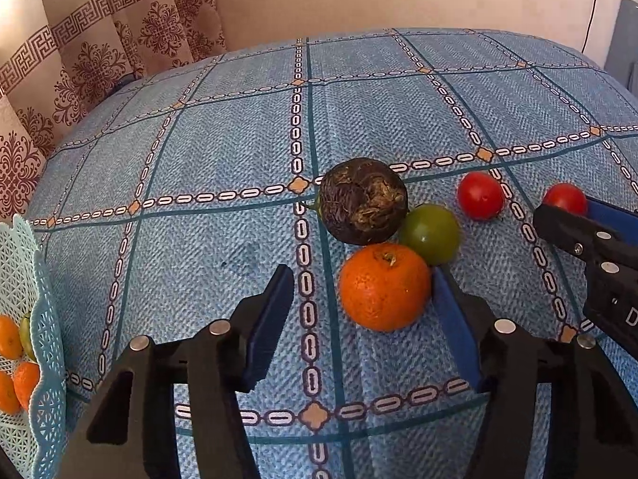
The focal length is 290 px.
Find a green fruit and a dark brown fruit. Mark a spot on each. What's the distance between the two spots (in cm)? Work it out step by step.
Green fruit: pixel (430, 230), depth ≈ 12.7 cm
Dark brown fruit: pixel (362, 196), depth ≈ 11.8 cm
Difference across the image ≈ 3.4 cm
Depth difference = 12.7 − 11.8 = 0.9 cm
Total distance = √(difference across the image² + depth difference²) = √(3.4² + 0.9²) = 3.5 cm
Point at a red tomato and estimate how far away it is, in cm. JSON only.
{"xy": [480, 193], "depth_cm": 14.3}
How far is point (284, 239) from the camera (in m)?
0.153
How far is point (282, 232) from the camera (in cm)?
15.5
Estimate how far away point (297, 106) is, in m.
0.228
